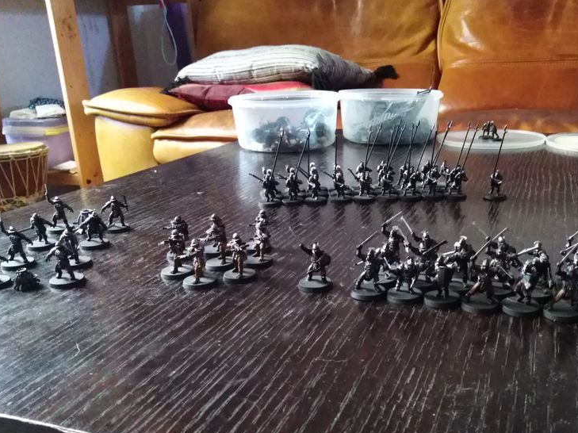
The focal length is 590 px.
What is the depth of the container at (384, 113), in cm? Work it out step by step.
Edges: (340, 113), (439, 113)
Actual size: about 17.5 cm
Apparent size = 439 - 340 = 99 px
Depth = focal length * actual size / apparent size = 590 * 17.5 / 99 = 104.3 cm
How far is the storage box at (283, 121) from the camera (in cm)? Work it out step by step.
Edges: (234, 124), (337, 118)
Actual size: about 17.3 cm
Apparent size = sqrt((337 - 234)^2 + (124 - 118)^2) = 103 px
Depth = focal length * actual size / apparent size = 590 * 17.3 / 103 = 99.1 cm
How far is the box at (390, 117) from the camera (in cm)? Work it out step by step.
Edges: (340, 116), (438, 116)
Actual size: about 17.3 cm
Apparent size = 438 - 340 = 98 px
Depth = focal length * actual size / apparent size = 590 * 17.3 / 98 = 104.2 cm
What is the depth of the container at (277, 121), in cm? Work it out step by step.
Edges: (234, 123), (337, 119)
Actual size: about 17.3 cm
Apparent size = sqrt((337 - 234)^2 + (123 - 119)^2) = 103 px
Depth = focal length * actual size / apparent size = 590 * 17.3 / 103 = 99.1 cm
